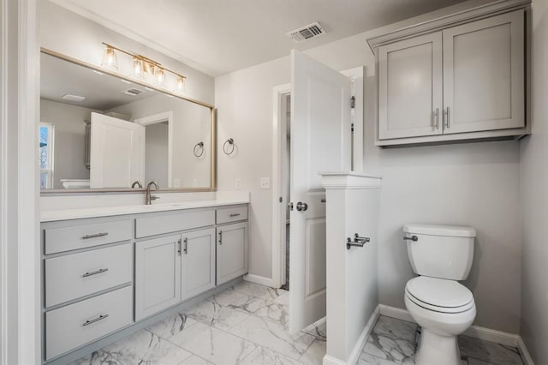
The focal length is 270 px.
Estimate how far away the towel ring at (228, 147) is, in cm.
311.0
